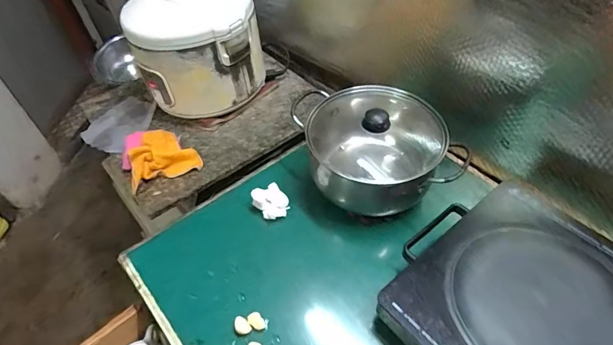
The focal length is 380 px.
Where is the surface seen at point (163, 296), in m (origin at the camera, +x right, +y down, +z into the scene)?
(-0.220, 0.190, 0.589)

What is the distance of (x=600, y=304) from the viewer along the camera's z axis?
47.9cm

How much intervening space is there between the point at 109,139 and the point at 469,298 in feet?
2.515

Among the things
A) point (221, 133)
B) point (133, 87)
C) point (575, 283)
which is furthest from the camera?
point (133, 87)

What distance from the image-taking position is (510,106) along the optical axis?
721 mm

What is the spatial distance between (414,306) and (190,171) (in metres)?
0.500

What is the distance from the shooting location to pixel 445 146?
0.597 meters

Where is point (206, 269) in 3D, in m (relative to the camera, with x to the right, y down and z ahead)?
(-0.156, 0.151, 0.595)

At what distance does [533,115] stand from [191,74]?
2.139ft

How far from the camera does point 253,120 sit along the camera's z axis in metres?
0.867

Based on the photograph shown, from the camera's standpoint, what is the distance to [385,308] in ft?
1.601

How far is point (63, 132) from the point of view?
76.09 inches

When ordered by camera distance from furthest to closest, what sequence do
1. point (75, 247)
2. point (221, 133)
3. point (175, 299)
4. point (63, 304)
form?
point (75, 247), point (63, 304), point (221, 133), point (175, 299)

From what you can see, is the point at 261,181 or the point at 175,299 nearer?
the point at 175,299

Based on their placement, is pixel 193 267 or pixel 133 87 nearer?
pixel 193 267

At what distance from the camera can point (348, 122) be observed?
749 mm

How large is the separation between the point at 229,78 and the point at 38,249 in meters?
1.498

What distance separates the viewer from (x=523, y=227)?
559mm

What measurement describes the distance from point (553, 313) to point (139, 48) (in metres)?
0.783

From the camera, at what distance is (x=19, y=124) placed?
157.1 centimetres

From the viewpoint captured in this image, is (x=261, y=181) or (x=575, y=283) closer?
(x=575, y=283)

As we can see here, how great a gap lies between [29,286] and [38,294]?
7.7 centimetres

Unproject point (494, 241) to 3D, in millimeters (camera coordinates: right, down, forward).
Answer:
(267, 98, 544)
